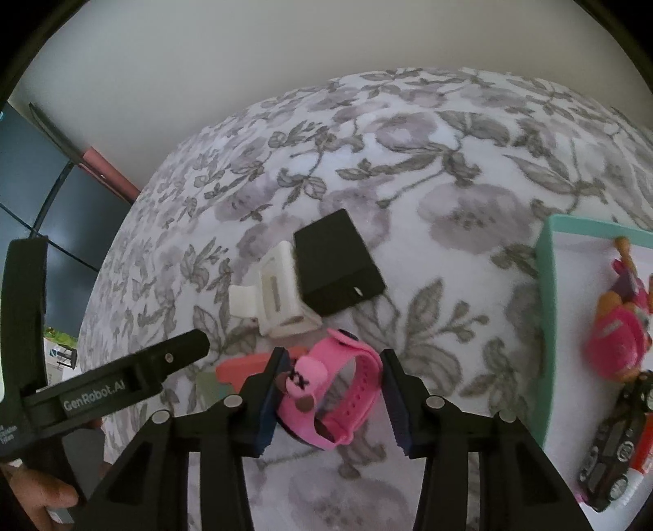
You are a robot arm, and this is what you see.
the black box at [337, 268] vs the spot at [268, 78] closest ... black box at [337, 268]
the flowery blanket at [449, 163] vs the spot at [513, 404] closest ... spot at [513, 404]
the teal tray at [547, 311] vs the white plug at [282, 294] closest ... teal tray
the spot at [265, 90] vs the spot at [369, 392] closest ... spot at [369, 392]
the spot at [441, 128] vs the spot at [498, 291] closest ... spot at [498, 291]
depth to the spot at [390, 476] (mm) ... 101
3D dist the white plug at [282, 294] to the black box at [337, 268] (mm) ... 34
